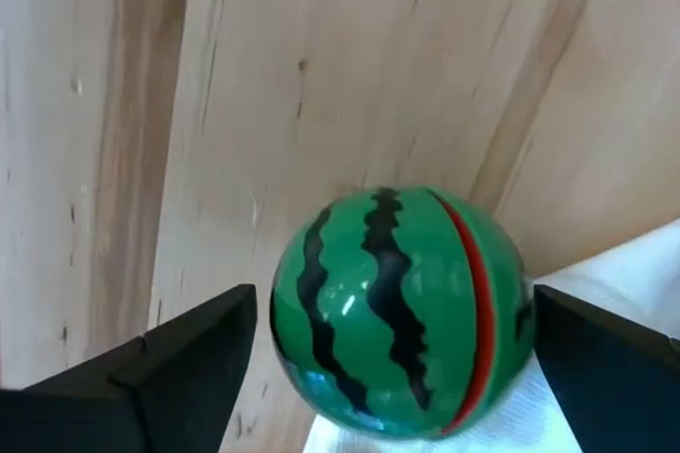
What's the approach distance from the fingertips to the white checked cloth at (675, 261)?
~1.7 cm

From the camera, how far is the striped green melon at (398, 314)?
~7.9 cm

From the wrist cam's point of view, where is the white checked cloth at (675, 261) relative to the gripper's aim, horizontally and vertically?
8.4 cm right, 0.5 cm up

